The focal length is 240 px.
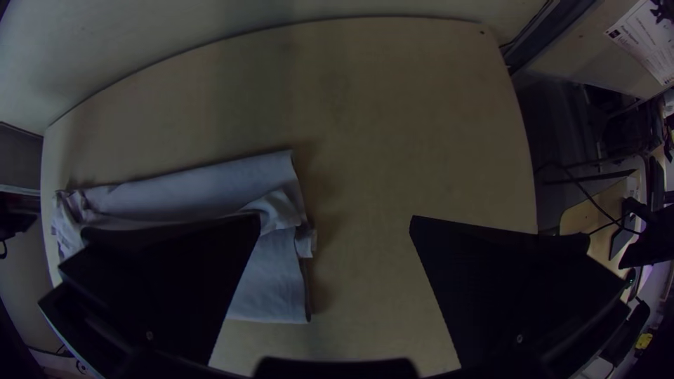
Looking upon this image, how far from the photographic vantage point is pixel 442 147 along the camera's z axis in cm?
26.1

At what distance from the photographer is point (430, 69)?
0.907 feet

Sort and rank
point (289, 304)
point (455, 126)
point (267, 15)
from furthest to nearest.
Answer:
point (267, 15)
point (455, 126)
point (289, 304)

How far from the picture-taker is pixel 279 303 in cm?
23.7

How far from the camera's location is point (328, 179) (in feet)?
0.855

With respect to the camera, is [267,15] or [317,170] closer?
[317,170]

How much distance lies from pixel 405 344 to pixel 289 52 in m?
0.400

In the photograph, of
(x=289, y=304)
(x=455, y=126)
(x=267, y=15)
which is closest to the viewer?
(x=289, y=304)

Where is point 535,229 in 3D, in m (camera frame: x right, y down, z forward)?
(0.275, 0.095, 0.237)

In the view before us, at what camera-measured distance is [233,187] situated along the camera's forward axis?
10.15 inches

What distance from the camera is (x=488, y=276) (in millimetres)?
53

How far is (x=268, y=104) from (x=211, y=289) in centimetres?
24.2

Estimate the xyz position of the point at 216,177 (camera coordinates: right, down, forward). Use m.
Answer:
(-0.140, 0.021, 0.259)

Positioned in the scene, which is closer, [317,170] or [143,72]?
[317,170]

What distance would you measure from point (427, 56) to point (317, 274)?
0.299 metres

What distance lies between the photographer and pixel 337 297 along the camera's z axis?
0.239m

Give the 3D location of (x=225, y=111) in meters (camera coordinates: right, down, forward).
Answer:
(-0.139, -0.062, 0.278)

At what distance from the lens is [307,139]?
26.8 cm

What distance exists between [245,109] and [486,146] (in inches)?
11.90

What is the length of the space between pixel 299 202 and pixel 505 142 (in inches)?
10.55

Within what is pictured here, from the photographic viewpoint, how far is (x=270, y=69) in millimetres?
284

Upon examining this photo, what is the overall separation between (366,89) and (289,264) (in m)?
0.217

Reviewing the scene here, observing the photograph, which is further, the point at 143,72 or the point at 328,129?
the point at 143,72
